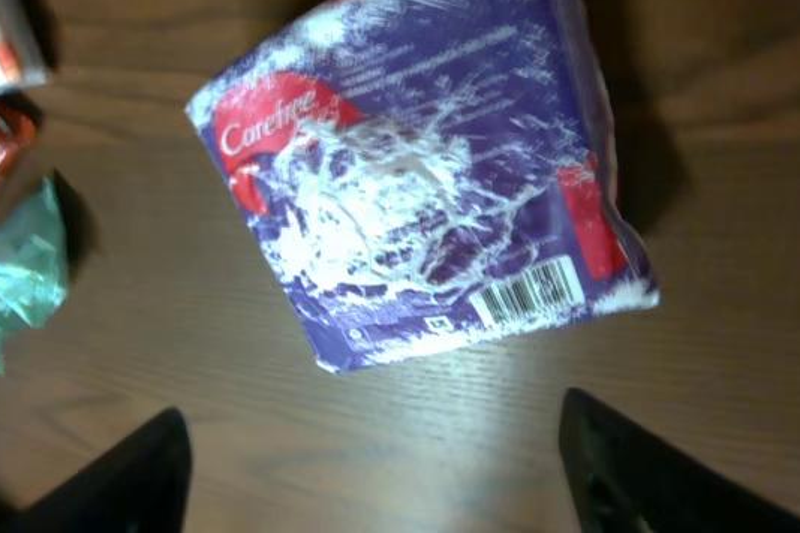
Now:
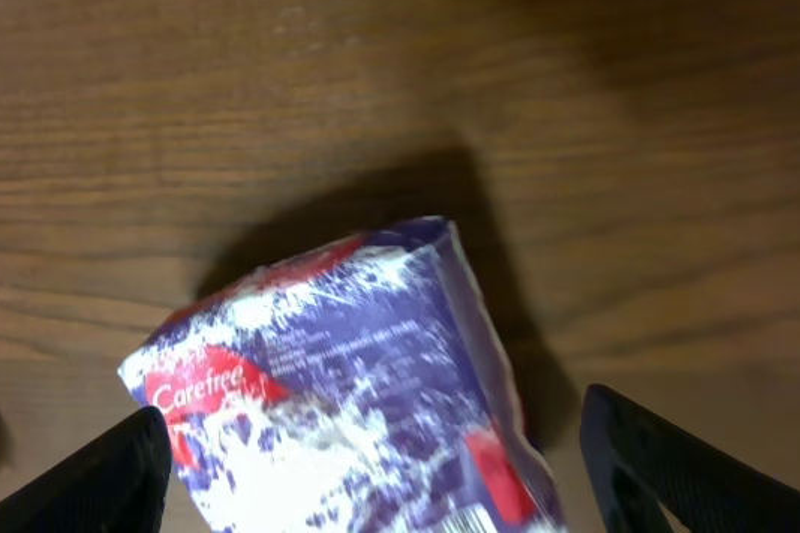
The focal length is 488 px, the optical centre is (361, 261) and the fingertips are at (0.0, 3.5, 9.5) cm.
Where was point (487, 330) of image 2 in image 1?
[592, 65]
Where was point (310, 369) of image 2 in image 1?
[388, 90]
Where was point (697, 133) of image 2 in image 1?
out of view
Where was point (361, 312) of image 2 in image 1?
[451, 16]
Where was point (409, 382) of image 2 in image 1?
[500, 104]
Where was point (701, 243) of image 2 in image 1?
out of view
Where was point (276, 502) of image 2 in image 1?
[347, 238]
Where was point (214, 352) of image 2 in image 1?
[285, 78]
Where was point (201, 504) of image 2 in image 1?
[271, 255]
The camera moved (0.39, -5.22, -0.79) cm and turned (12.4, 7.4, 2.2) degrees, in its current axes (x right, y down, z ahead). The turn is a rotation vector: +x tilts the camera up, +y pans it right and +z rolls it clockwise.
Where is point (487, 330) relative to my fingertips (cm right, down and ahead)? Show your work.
Match in image 1: (592, 65)
Lens distortion: small
Without the rotation = (592, 65) rotated by (-12.4, -7.4, -2.2) degrees = (503, 179)
Disparity in y = 179 - 330 = -151 px
Pixels from centre = 179 - 261 = -82 px
Depth = (focal length * move down - pixels from centre * move ahead) / disparity = (488 * (-5.22) - (-82) * (-0.79)) / (-151) = (-2547.36 - 64.78) / (-151) = -2612.14 / (-151) = 17.3 cm
Right of the camera = (x - centre x) * depth / focal length = (487 - 361) * 17.3 / 488 = 4.5 cm
Down from the camera = (y - centre y) * depth / focal length = (330 - 261) * 17.3 / 488 = 2.4 cm
From the fingertips = (right, down, depth) - fingertips = (4.5, 2.4, 17.3) - (0.0, 3.5, 9.5) = (4.5, -1.1, 7.8) cm
Between the fingers? no
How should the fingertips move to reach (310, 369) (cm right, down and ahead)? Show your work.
Match in image 1: (388, 90)
Lens distortion: small
Without the rotation = (388, 90) rotated by (-12.4, -7.4, -2.2) degrees = (321, 202)
Disparity in y = 202 - 369 = -167 px
Pixels from centre = 202 - 261 = -59 px
Depth = (focal length * move down - pixels from centre * move ahead) / disparity = (488 * (-5.22) - (-59) * (-0.79)) / (-167) = (-2547.36 - 46.61) / (-167) = -2593.97 / (-167) = 15.5 cm
Right of the camera = (x - centre x) * depth / focal length = (310 - 361) * 15.5 / 488 = -1.6 cm
Down from the camera = (y - centre y) * depth / focal length = (369 - 261) * 15.5 / 488 = 3.4 cm
From the fingertips = (right, down, depth) - fingertips = (-1.6, 3.4, 15.5) - (0.0, 3.5, 9.5) = (-1.6, -0.1, 6.0) cm
Between the fingers? no
